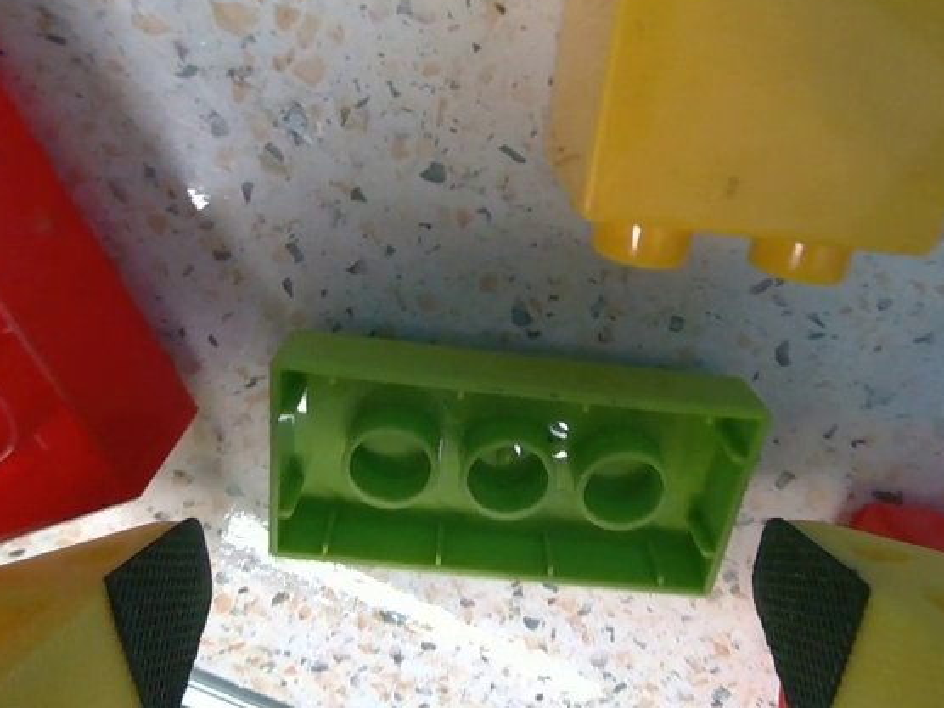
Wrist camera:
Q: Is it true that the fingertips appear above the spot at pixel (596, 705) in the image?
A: Yes.
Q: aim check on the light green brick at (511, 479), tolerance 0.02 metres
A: Yes.
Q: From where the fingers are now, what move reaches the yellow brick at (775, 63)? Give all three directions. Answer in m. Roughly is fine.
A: right 0.02 / up 0.07 / back 0.01
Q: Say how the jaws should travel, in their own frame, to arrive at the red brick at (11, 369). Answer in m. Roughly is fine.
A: left 0.05 / up 0.03 / back 0.01
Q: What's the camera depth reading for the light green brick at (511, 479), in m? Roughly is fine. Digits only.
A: 0.09
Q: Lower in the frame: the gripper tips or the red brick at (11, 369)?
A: The gripper tips.
